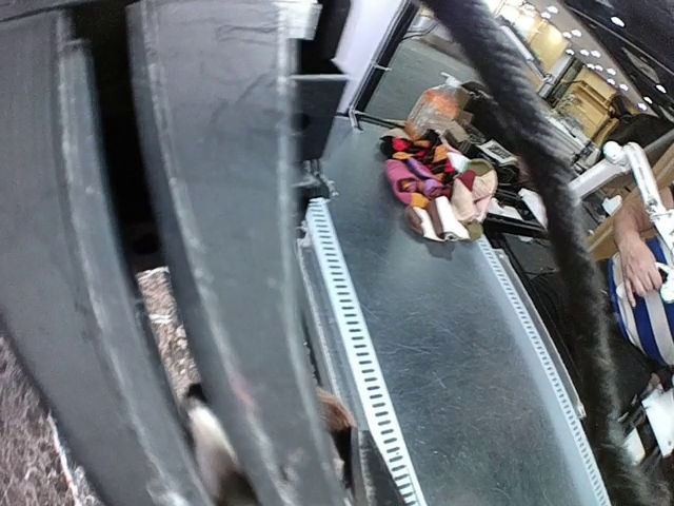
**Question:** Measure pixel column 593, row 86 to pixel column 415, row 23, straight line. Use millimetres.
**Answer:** 5018 millimeters

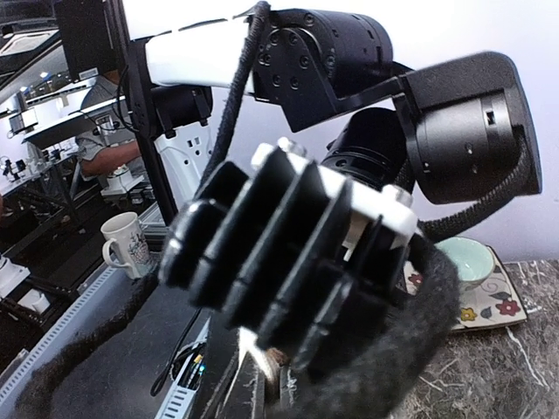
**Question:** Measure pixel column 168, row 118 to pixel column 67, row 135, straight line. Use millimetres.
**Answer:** 632 millimeters

